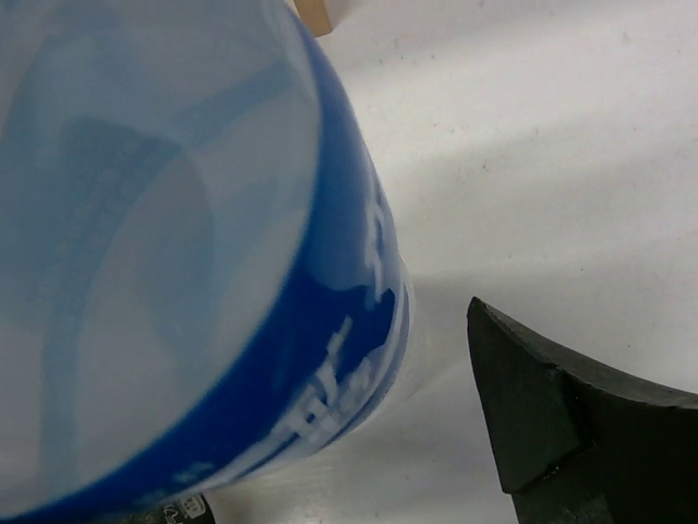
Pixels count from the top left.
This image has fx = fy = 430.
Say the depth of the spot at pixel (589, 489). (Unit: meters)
0.070 meters
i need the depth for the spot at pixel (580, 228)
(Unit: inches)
7.3 inches
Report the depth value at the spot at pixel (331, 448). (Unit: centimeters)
17.9 centimeters
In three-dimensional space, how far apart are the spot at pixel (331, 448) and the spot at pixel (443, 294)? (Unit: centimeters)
8.1 centimeters
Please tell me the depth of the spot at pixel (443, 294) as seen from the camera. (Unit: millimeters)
188 millimeters
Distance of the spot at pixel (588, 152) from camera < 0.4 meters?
yes
